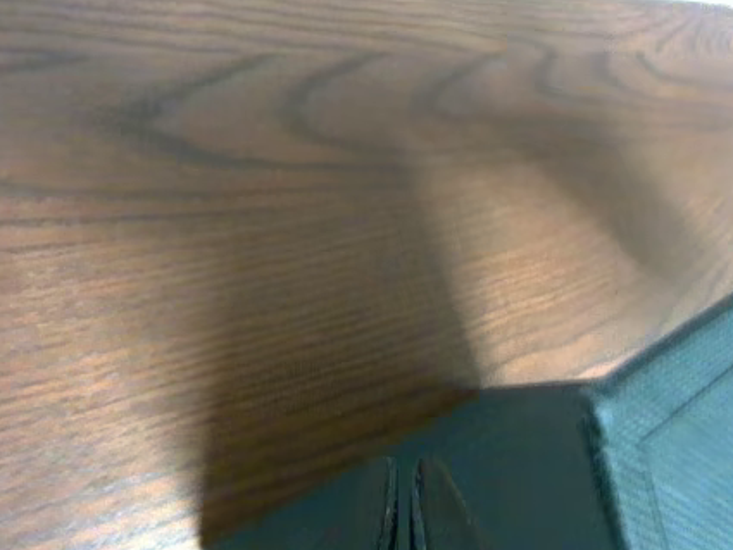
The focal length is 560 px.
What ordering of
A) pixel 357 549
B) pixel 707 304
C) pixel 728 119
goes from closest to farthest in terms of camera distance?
pixel 357 549 → pixel 707 304 → pixel 728 119

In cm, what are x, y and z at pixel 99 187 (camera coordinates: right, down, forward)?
(-13.4, -4.4, 29.0)

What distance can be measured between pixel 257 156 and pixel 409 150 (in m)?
0.111

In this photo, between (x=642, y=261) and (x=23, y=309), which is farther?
(x=642, y=261)

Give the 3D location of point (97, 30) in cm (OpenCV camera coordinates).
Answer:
(-14.1, -12.9, 30.5)

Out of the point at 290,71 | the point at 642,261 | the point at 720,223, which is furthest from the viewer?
the point at 720,223

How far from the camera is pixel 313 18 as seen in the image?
0.374m

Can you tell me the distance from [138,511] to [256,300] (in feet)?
0.389

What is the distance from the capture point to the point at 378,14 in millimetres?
402

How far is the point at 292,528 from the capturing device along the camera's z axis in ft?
0.884

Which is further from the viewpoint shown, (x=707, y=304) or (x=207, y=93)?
(x=707, y=304)

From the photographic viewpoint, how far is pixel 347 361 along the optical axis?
33.7 centimetres

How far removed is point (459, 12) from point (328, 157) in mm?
187

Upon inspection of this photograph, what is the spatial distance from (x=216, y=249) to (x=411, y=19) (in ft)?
0.770

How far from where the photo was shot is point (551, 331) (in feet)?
1.394

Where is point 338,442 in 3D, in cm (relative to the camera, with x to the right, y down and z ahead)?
(-1.5, 9.7, 32.4)

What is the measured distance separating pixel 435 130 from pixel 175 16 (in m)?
0.183

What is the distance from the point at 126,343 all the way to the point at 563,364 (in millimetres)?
308

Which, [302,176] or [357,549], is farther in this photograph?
[302,176]

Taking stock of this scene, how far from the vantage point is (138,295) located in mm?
289

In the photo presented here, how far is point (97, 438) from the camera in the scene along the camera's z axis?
26.7 cm

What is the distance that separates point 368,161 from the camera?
1.222ft

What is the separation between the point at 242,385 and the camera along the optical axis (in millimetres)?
304
